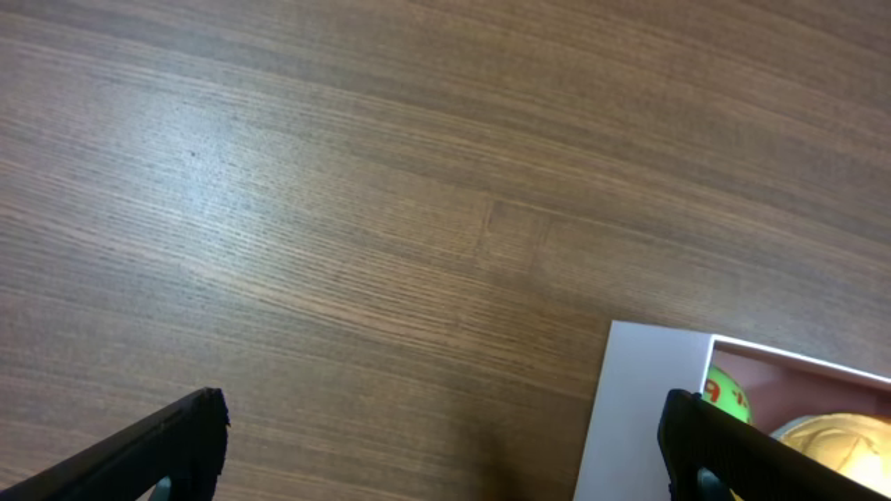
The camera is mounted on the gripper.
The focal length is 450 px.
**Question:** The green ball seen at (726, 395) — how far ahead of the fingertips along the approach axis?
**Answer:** 9.7cm

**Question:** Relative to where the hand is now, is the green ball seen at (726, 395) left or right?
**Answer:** right

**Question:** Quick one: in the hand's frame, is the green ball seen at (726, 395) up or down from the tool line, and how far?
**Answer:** 8.9cm down

